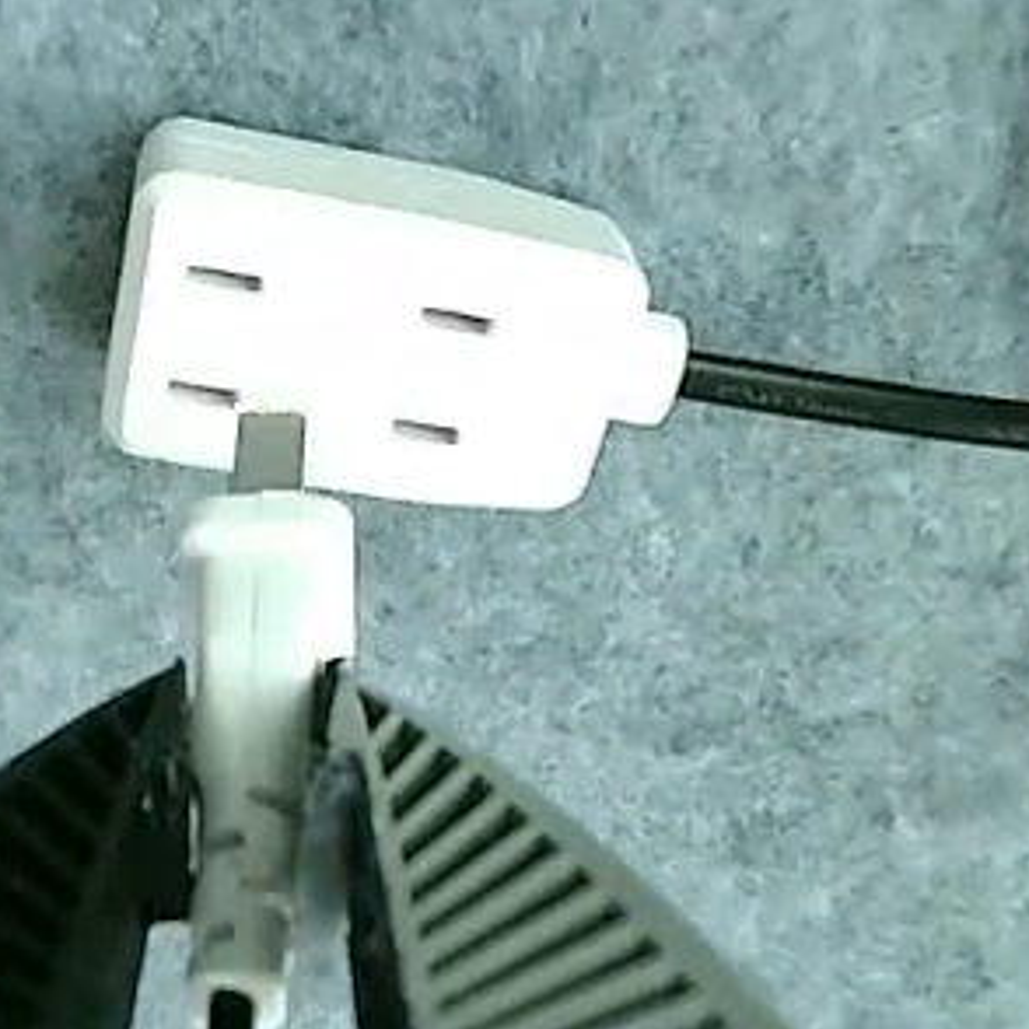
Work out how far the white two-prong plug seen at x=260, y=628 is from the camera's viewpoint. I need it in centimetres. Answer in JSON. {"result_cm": 12.9}
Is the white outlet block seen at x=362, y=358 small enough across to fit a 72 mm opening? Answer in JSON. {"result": true}
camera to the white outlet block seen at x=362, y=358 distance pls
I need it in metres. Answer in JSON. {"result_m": 0.149}
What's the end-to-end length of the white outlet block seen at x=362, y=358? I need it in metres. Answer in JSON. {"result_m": 0.057}
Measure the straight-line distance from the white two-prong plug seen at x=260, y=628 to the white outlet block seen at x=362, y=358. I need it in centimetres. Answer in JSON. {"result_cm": 3.2}
